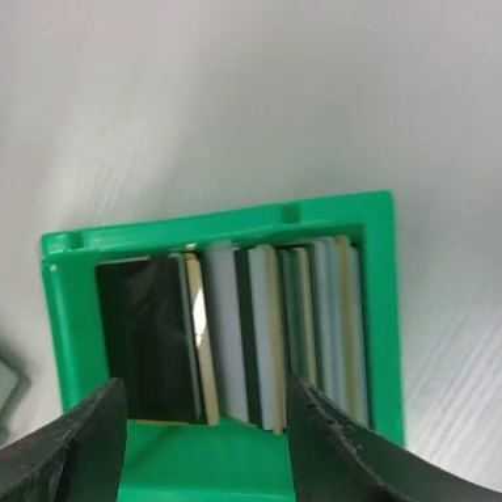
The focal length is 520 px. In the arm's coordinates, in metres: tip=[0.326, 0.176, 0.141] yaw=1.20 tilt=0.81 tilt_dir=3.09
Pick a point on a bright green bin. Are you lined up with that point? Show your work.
Bright green bin: pixel (230, 465)
Spot straight below the gripper: (271, 341)
Offset right in the picture ~ -0.015 m
Offset up in the picture ~ -0.055 m
Picture right, in the arm's axes = (cos(yaw), sin(yaw)) = (cos(1.20), sin(1.20)) = (0.362, 0.932)
Picture up, in the arm's axes = (-sin(yaw), cos(yaw)) = (-0.932, 0.362)
Move = offset right * picture right + offset up * picture up = -0.015 * (0.362, 0.932) + (-0.055) * (-0.932, 0.362) = (0.046, -0.034) m
Goal = tip + move = (0.326, 0.176) + (0.046, -0.034) = (0.372, 0.142) m
Distance to move = sqrt(0.046**2 + (-0.034)**2) = 0.057 m
Lined up (within 0.02 m)? 0.057 >= 0.02, so no
